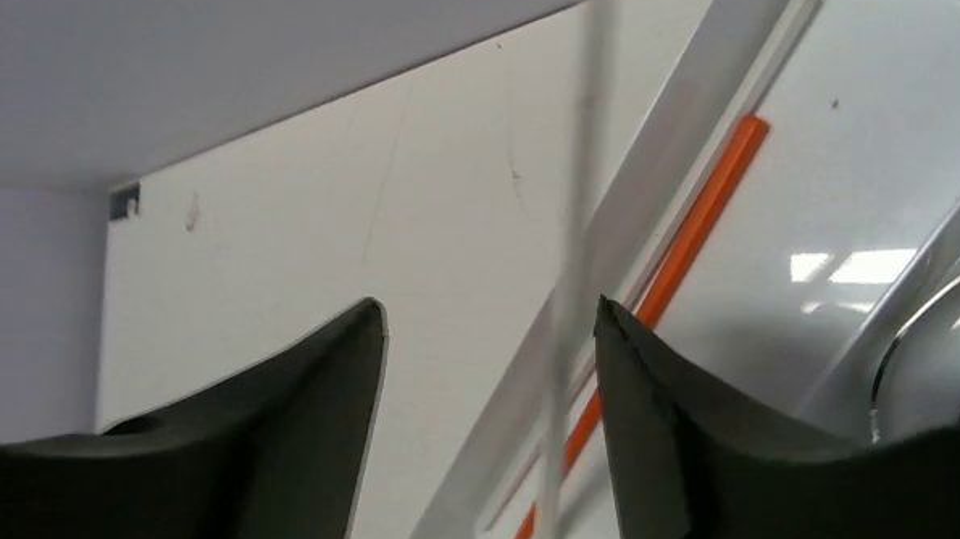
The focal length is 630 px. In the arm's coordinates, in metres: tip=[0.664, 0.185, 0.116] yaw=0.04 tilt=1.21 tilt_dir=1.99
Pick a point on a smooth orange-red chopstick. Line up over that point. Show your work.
Smooth orange-red chopstick: pixel (751, 129)
Going straight down, the gripper lands at: (682, 324)
Error right in the image ≈ 0.029 m
Error up in the image ≈ 0.059 m
Image right, in the arm's axes = (cos(yaw), sin(yaw)) = (cos(0.04), sin(0.04)) = (0.999, 0.040)
Image up, in the arm's axes = (-sin(yaw), cos(yaw)) = (-0.040, 0.999)
Move = error right × image right + error up × image up = 0.029 × (0.999, 0.040) + 0.059 × (-0.040, 0.999) = (0.027, 0.060) m
Target = tip + move = (0.664, 0.185) + (0.027, 0.060) = (0.691, 0.245) m
Length of the move = √(0.027² + 0.060²) = 0.066 m
Lined up already (within 0.02 m)? 0.066 ≥ 0.02, so no
